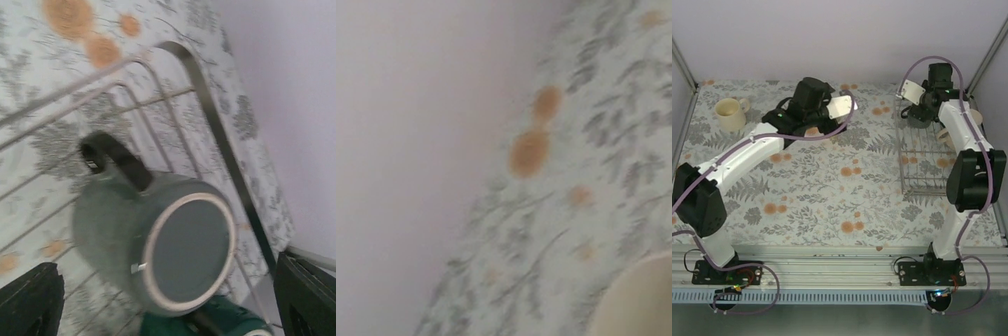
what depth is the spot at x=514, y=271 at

48.8 centimetres

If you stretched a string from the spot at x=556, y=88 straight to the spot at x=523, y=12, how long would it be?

6.4 centimetres

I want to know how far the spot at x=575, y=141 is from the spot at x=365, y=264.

17.1 centimetres

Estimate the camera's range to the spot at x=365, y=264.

50.0 centimetres

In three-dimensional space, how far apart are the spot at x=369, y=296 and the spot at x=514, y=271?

10.7 centimetres

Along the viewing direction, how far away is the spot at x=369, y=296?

51.0 centimetres

